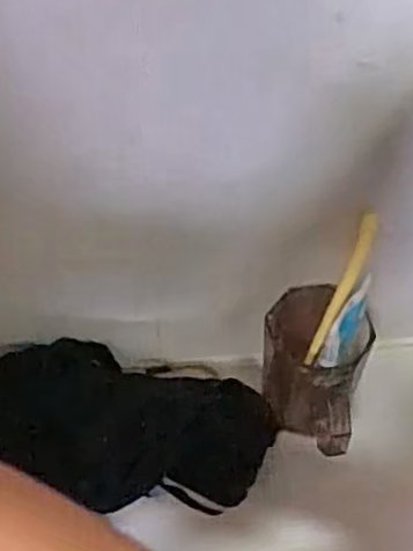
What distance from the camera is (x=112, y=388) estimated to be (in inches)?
22.17

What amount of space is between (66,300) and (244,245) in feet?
0.469

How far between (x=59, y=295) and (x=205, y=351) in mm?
127

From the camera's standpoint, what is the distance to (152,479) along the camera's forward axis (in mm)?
548

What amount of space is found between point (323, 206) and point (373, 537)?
26.9cm

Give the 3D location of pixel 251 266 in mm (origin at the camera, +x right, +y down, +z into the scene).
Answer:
(34, -5, 580)

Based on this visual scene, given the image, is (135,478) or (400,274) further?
(400,274)

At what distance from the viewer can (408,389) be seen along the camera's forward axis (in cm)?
65.1

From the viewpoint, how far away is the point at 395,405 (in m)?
0.646

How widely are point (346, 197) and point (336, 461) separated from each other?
0.217 metres

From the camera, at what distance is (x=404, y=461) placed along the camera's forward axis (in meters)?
0.623

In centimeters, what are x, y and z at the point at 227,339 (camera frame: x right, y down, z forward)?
(1.7, 5.3, 62.3)

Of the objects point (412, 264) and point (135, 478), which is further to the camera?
point (412, 264)

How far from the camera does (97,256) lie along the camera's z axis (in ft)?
1.874

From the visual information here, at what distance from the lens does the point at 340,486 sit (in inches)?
24.27

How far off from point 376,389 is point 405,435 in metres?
0.045

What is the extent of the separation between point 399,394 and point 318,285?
0.439ft

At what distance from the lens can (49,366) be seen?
1.878 feet

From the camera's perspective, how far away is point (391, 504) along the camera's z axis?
61.0cm

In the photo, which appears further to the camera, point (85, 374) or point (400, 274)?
point (400, 274)

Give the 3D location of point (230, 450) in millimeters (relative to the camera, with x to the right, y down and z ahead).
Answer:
(17, 127, 551)
